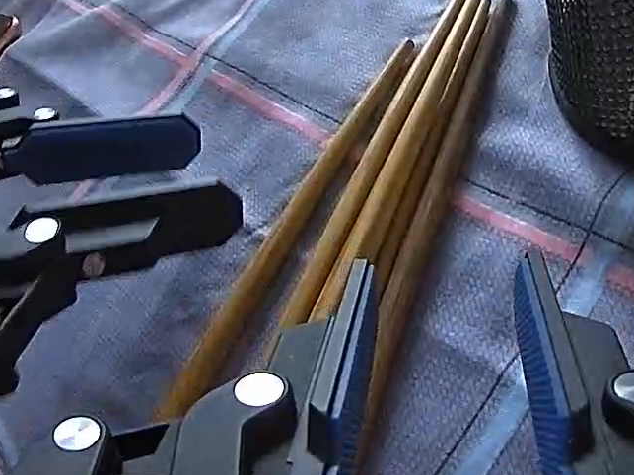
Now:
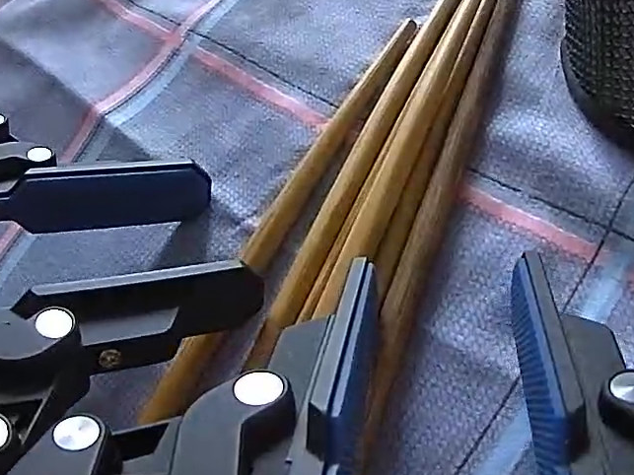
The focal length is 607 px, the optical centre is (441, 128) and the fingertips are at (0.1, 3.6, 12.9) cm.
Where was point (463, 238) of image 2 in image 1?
[455, 242]
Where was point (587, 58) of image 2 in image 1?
[567, 71]
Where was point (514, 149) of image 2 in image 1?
[503, 158]
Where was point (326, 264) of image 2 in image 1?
[331, 272]
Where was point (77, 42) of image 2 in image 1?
[98, 67]
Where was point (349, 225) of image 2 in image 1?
[353, 233]
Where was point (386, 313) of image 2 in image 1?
[381, 313]
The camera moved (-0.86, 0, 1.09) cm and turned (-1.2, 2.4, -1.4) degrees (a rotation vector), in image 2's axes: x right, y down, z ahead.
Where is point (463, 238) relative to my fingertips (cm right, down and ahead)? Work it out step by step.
Match in image 1: (455, 242)
Lens distortion: small
Without the rotation = (455, 242) rotated by (1.2, -2.4, 1.4) degrees = (427, 229)
Parallax in x = 427 - 463 = -36 px
Pixels from centre = 427 - 441 = -14 px
Depth = (focal length * move right - pixels from centre * move ahead) / parallax = (607 * (-0.86) - (-14) * 1.09) / (-36) = (-522.02 - (-15.26)) / (-36) = -506.76 / (-36) = 14.1 cm
Right of the camera = (x - centre x) * depth / focal length = (463 - 441) * 14.1 / 607 = 0.5 cm
Down from the camera = (y - centre y) * depth / focal length = (238 - 128) * 14.1 / 607 = 2.6 cm
Offset = (right, down, depth) - fingertips = (0.5, 2.6, 14.1) - (0.1, 3.6, 12.9) = (0.4, -1.0, 1.2) cm
Would closing now pinch that exact spot? maybe
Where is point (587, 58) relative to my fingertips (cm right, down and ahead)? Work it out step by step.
Match in image 1: (567, 71)
Lens distortion: small
Without the rotation = (567, 71) rotated by (1.2, -2.4, 1.4) degrees = (542, 61)
Parallax in x = 542 - 587 = -45 px
Pixels from centre = 542 - 441 = 101 px
Depth = (focal length * move right - pixels from centre * move ahead) / parallax = (607 * (-0.86) - 101 * 1.09) / (-45) = (-522.02 - 110.09) / (-45) = -632.11 / (-45) = 14.0 cm
Right of the camera = (x - centre x) * depth / focal length = (587 - 441) * 14.0 / 607 = 3.4 cm
Down from the camera = (y - centre y) * depth / focal length = (58 - 128) * 14.0 / 607 = -1.6 cm
Offset = (right, down, depth) - fingertips = (3.4, -1.6, 14.0) - (0.1, 3.6, 12.9) = (3.3, -5.2, 1.1) cm
Would closing now pinch that exact spot? no
